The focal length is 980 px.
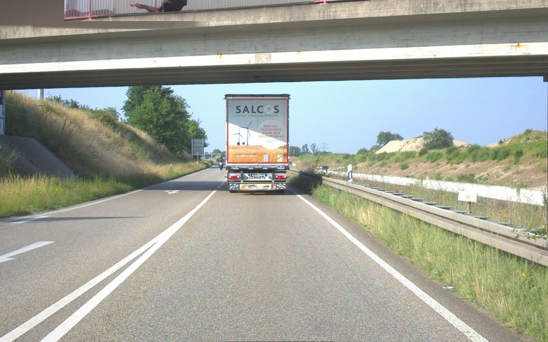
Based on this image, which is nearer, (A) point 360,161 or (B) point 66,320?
(B) point 66,320

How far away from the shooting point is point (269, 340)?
27.2 feet

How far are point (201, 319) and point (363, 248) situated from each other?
7.87 m

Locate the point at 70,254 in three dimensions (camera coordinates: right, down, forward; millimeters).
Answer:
(-3178, 1363, 15389)

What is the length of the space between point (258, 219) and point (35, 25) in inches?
742

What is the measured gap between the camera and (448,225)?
15246mm

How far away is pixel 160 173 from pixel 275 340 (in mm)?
53323

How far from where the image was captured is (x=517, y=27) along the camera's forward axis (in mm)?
30885

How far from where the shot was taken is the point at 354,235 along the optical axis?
64.3 feet

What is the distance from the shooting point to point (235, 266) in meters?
13.9

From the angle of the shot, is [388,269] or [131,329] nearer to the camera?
[131,329]

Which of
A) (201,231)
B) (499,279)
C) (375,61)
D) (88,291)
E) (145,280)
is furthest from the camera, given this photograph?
(375,61)

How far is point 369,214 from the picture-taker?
21.8 metres

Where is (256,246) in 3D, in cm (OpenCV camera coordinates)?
(-28, 137, 1708)

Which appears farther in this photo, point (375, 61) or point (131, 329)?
point (375, 61)

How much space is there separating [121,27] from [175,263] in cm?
2393

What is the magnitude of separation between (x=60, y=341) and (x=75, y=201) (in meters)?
24.7

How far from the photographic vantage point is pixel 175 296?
10875mm

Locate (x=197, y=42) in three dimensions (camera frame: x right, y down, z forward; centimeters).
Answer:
(-281, -467, 3671)

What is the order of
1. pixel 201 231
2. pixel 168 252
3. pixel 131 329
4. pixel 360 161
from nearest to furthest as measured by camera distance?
pixel 131 329, pixel 168 252, pixel 201 231, pixel 360 161

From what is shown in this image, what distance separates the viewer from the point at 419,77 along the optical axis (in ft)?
140

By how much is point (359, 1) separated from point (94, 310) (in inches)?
947

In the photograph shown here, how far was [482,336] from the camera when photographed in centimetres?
859
